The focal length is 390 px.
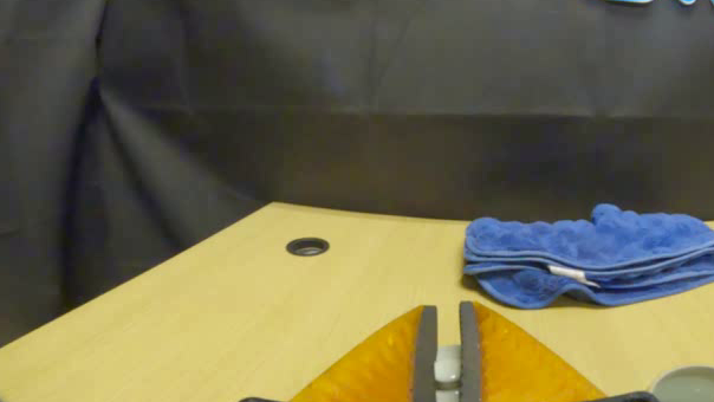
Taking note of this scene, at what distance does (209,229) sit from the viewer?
2.260ft

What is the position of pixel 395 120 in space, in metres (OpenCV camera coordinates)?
(0.053, -0.130, 0.522)

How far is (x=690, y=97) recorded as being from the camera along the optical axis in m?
0.361

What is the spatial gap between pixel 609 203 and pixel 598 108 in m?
0.165

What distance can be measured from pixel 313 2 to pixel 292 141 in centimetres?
24.3

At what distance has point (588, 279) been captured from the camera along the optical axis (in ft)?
1.046

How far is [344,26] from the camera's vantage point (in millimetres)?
491

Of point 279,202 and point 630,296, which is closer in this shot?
point 630,296

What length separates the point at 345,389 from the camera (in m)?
0.093

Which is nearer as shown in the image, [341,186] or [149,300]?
[149,300]

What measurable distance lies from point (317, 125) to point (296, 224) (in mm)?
169

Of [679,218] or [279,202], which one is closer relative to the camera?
[679,218]

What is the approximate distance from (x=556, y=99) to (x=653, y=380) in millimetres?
410

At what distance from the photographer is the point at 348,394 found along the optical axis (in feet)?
0.296

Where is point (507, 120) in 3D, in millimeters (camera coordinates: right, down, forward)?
(203, -123, 471)

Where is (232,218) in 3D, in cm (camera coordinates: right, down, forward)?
(-23.5, 4.2, 68.6)

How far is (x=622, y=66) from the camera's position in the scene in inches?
15.27

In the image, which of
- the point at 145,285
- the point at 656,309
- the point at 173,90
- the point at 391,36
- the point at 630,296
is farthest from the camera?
the point at 173,90

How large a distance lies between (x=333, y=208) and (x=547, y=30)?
0.453 m

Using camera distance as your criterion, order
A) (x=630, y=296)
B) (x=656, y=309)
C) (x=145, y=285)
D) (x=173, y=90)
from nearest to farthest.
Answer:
1. (x=656, y=309)
2. (x=630, y=296)
3. (x=145, y=285)
4. (x=173, y=90)

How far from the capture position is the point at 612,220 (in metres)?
0.382

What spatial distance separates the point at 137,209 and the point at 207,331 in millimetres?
470

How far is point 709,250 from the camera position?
0.278m
